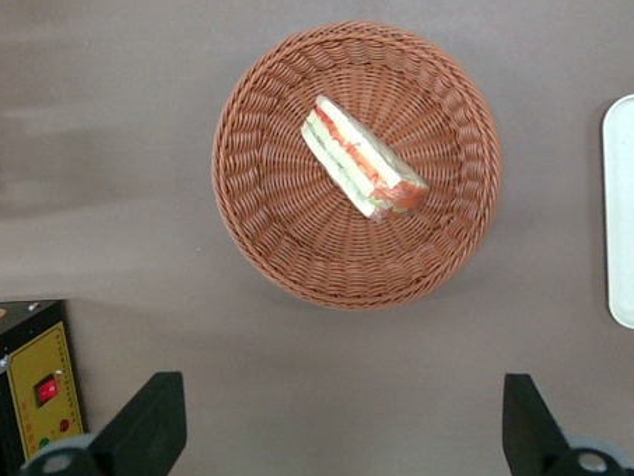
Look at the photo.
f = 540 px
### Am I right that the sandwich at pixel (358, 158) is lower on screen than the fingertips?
No

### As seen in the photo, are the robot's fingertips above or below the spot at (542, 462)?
Above

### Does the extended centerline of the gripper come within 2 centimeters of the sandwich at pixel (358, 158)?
No

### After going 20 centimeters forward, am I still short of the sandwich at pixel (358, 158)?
Yes

